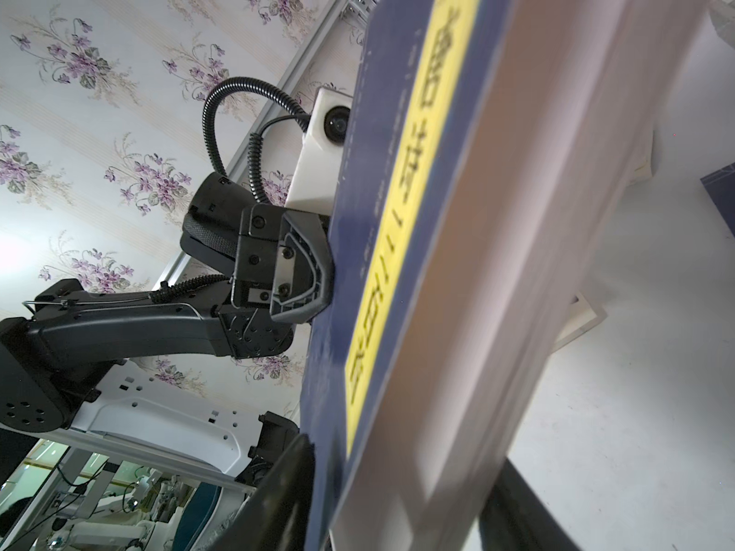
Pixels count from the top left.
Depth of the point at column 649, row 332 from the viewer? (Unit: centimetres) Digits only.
22.4
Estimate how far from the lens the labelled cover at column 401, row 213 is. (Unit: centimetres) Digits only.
6.7
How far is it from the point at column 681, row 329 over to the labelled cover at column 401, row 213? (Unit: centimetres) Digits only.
26.5
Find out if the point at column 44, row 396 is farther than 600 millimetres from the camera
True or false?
False
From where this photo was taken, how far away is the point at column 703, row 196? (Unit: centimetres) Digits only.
23.3
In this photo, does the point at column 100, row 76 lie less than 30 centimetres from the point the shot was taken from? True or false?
False
